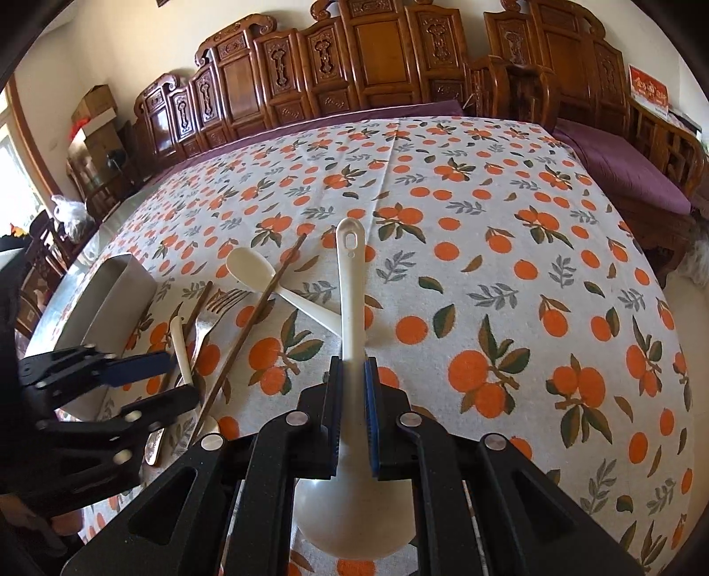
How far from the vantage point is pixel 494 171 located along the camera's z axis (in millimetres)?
275

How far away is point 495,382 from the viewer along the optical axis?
5.50 inches

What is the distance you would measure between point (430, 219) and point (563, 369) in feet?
0.56

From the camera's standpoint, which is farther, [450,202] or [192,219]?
[192,219]

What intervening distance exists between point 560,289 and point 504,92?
52.3 cm

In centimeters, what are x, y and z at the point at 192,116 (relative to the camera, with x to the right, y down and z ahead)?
(-92.6, -105.8, 111.2)

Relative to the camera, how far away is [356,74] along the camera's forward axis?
85.8 cm

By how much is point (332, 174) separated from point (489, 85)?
0.59 m

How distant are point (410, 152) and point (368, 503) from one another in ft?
1.29

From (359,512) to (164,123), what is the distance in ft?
6.66

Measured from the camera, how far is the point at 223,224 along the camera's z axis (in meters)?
0.33

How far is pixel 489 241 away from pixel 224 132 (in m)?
1.51

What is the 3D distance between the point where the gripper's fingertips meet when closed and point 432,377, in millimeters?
52

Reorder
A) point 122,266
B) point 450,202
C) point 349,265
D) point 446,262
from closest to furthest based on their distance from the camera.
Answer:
point 349,265 → point 446,262 → point 450,202 → point 122,266

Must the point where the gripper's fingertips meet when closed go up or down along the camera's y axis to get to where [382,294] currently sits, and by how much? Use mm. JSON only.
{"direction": "up", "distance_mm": 40}

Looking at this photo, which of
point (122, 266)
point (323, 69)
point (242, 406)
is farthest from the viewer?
point (323, 69)

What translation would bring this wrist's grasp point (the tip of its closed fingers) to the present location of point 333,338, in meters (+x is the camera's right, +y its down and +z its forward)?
(-0.014, -0.010, 0.055)

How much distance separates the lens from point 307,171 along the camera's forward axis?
0.36m

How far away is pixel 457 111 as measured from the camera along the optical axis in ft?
2.40

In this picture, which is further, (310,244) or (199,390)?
(310,244)

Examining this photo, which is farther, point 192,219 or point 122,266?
point 192,219

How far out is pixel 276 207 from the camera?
1.033 feet

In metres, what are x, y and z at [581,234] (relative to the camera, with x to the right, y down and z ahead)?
(0.221, -0.063, 0.190)

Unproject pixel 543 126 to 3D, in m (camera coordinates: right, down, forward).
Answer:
(0.447, -0.405, 0.425)

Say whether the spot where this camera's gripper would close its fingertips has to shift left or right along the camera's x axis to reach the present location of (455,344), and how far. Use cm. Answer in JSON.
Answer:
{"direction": "right", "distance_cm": 6.3}

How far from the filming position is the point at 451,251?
210 millimetres

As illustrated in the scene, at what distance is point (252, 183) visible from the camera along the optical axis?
388 millimetres
